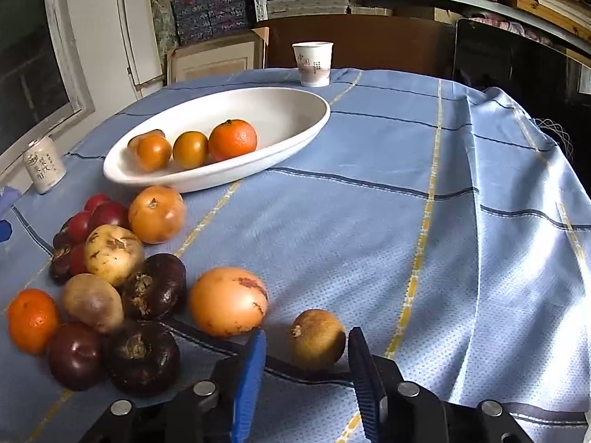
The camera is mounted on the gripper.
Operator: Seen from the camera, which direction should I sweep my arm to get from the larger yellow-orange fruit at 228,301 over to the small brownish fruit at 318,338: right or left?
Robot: right
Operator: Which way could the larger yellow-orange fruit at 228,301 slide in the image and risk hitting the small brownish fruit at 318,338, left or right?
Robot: right
